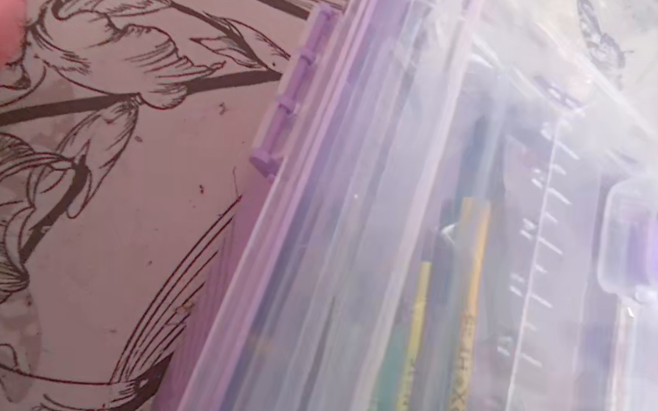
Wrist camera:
Range to the spot at (39, 1)?
Its depth is about 18.3 centimetres.
Give me the range from the camera to the spot at (299, 11).
The depth is 22.6 centimetres.
From this vantage point, how far off is the spot at (62, 76)?
18.2 centimetres or so.
Distance of the spot at (72, 137) from camera < 10 centimetres? Answer yes or no.
No.
